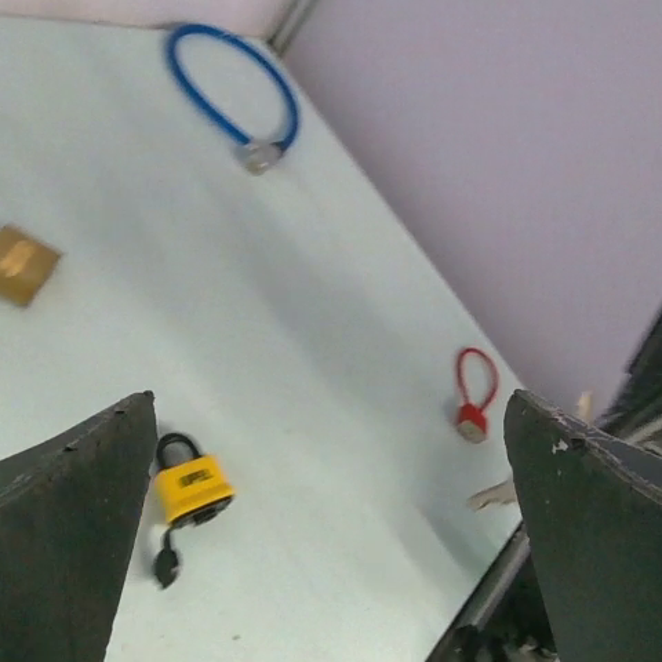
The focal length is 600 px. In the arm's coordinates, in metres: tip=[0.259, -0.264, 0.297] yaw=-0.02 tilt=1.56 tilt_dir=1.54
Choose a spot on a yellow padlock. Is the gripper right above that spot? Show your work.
Yellow padlock: pixel (192, 483)
Going straight down, the gripper lands at: (51, 633)
Error right in the picture ≈ 0.060 m
Error up in the picture ≈ 0.098 m
Picture right, in the arm's axes = (cos(yaw), sin(yaw)) = (cos(-0.02), sin(-0.02)) = (1.000, -0.020)
Picture up, in the arm's axes = (-sin(yaw), cos(yaw)) = (0.020, 1.000)
Move = error right · picture right + error up · picture up = 0.060 · (1.000, -0.020) + 0.098 · (0.020, 1.000) = (0.062, 0.097) m
Goal = tip + move = (0.259, -0.264) + (0.062, 0.097) = (0.321, -0.167) m
Distance to move = √(0.062² + 0.097²) = 0.115 m
Lined up (within 0.02 m)? 0.115 ≥ 0.02, so no
